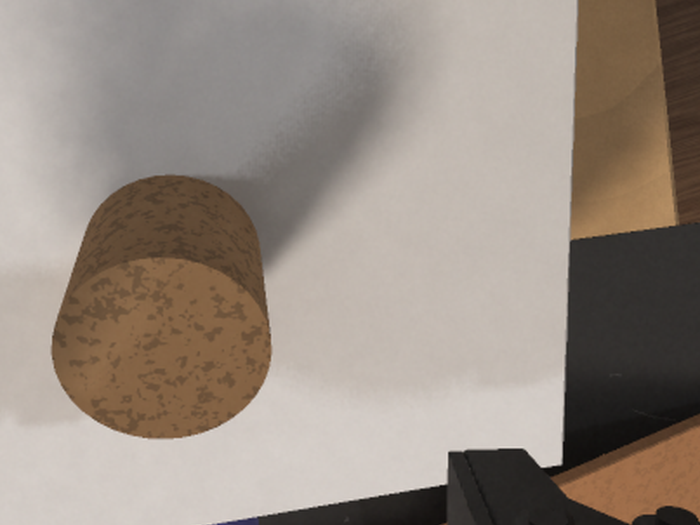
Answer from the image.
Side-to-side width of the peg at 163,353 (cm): 3.3
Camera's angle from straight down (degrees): 30
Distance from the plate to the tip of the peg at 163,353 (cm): 3.2
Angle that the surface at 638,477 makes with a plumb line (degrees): 75
